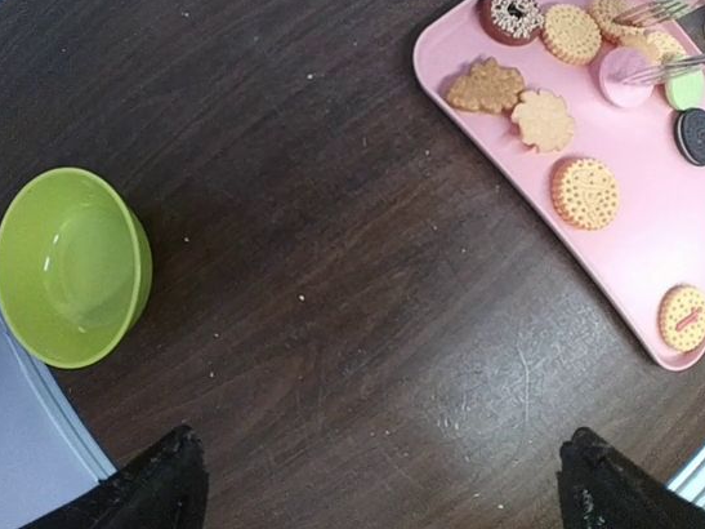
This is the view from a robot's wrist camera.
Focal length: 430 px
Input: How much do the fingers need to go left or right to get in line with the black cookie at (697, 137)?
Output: Right by 24.2 cm
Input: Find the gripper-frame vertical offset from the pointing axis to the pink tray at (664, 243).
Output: Down by 3.1 cm
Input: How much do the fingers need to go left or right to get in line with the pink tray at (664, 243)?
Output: Right by 20.5 cm
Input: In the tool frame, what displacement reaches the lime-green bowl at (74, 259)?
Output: Left by 20.2 cm; down by 2.7 cm; forward by 14.4 cm
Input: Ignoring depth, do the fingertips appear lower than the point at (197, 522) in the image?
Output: No
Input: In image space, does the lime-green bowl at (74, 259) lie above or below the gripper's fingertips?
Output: Above
